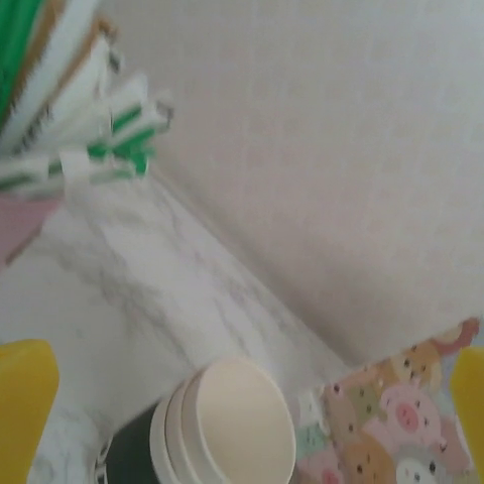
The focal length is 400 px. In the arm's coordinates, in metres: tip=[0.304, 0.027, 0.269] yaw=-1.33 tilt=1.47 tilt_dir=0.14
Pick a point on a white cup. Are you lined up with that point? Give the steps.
White cup: at (237, 424)
Spot straight below the gripper: left of the image
Error right in the image: about 0.131 m
Error up in the image: about 0.086 m
Image right, in the arm's axes = (cos(yaw), sin(yaw)) = (cos(-1.33), sin(-1.33)) = (0.238, -0.971)
Image up, in the arm's axes = (-sin(yaw), cos(yaw)) = (0.971, 0.238)
Move = error right * image right + error up * image up = 0.131 * (0.238, -0.971) + 0.086 * (0.971, 0.238) = (0.115, -0.107) m
Target = tip + move = (0.304, 0.027) + (0.115, -0.107) = (0.419, -0.080) m
Length of the move = sqrt(0.115^2 + (-0.107)^2) = 0.157 m
Lined up (within 0.02 m)? 0.157 >= 0.02, so no
